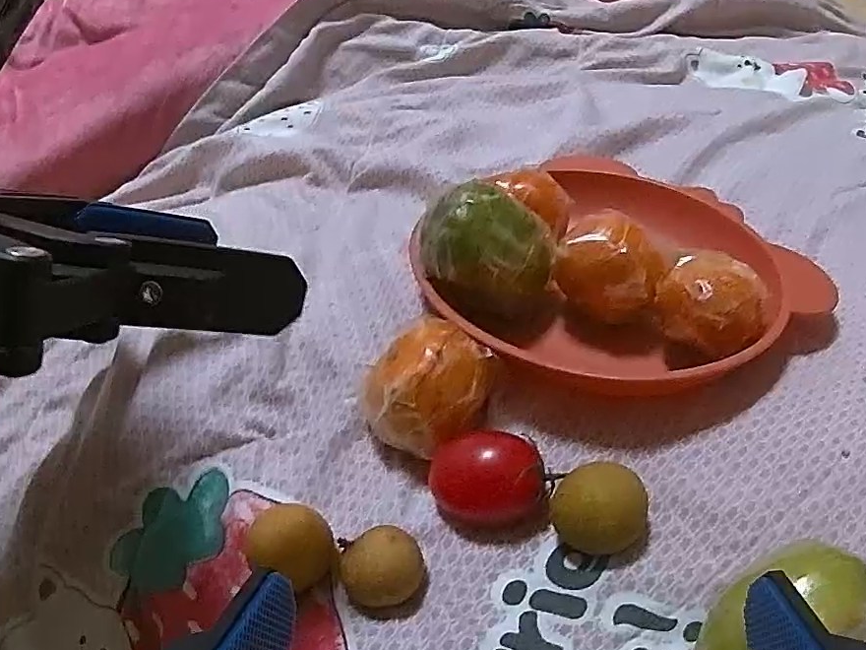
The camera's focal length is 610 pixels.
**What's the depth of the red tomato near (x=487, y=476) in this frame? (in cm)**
Looks like 16.7 centimeters.

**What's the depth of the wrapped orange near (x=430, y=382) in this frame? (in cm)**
Looks like 17.8 centimeters.

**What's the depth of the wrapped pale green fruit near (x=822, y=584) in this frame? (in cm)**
Looks like 12.0 centimeters.

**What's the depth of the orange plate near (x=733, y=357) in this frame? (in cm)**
Looks like 17.7 centimeters.

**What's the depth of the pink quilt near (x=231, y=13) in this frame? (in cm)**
Looks like 37.8 centimeters.

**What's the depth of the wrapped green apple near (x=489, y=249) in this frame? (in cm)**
Looks like 20.0 centimeters.

